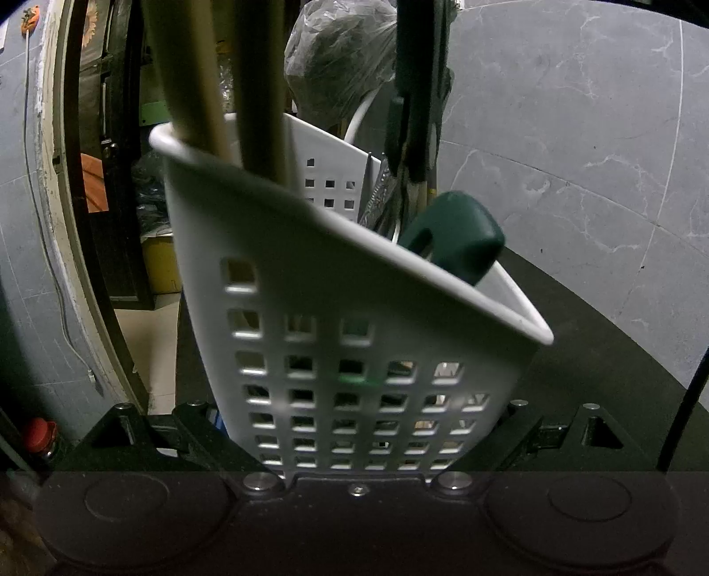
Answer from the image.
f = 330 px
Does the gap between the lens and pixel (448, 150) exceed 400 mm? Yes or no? Yes.
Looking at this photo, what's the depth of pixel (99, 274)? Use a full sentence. Pixel (99, 274) sits 728 mm from the camera.
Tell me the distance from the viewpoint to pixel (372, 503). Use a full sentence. The z-distance from the camera to pixel (372, 503) is 52 mm.
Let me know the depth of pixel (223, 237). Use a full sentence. In camera coordinates, pixel (223, 237) has a depth of 61 mm.
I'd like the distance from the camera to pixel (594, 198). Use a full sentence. Pixel (594, 198) lies at roughly 372 mm from the camera.
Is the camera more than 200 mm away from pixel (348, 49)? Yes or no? Yes.
